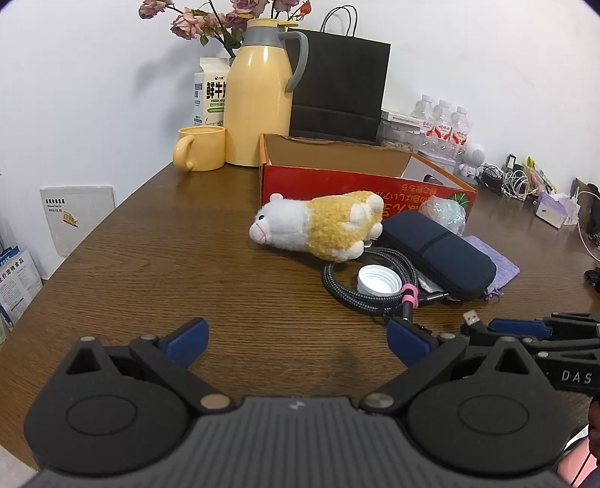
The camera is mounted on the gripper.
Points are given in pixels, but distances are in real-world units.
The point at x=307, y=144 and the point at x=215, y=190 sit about 21.0 cm from each other.
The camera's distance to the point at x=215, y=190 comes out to 42.5 cm.
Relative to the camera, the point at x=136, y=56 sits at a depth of 58.5 cm.
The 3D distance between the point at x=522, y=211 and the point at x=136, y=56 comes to 123.0 cm.
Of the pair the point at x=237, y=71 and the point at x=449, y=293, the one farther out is the point at x=237, y=71.
